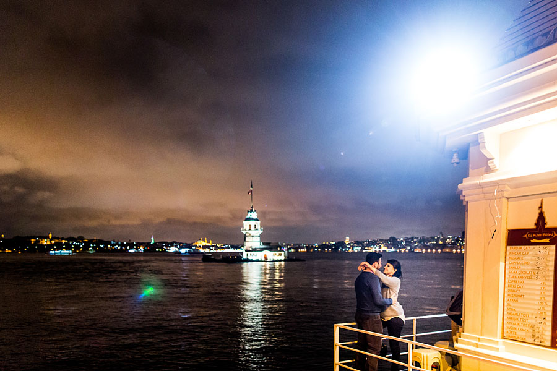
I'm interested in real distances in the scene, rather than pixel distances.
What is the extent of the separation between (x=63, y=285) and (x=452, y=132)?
8145 centimetres

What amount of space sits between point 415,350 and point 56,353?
27247 millimetres

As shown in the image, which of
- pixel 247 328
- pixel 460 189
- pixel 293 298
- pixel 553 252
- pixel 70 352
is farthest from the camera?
pixel 293 298

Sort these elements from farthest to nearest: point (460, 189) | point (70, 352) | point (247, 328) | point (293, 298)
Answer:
point (293, 298)
point (247, 328)
point (70, 352)
point (460, 189)

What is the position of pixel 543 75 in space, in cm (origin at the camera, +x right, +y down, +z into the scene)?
(343, -143, 557)

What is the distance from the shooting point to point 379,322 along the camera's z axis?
8.22m

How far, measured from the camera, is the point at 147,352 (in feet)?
90.1

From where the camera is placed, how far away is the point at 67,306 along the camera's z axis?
161ft

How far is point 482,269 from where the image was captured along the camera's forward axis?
6492mm

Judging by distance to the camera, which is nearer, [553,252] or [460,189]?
[553,252]

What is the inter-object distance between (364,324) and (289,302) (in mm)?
45432

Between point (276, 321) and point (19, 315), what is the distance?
26.3m

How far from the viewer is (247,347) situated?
2897cm

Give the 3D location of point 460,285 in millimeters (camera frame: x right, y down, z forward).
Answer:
(31194, 17271, 73688)

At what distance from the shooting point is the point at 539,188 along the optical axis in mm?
5801

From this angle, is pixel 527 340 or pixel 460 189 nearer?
pixel 527 340

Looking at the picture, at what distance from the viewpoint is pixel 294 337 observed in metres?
31.7

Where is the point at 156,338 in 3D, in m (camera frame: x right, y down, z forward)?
(-8.95, 11.28, 31.59)

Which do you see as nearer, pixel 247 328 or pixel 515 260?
pixel 515 260

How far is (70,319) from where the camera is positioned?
132ft

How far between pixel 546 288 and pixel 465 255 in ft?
3.67

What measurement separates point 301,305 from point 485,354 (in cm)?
4452

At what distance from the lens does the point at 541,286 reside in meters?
5.76
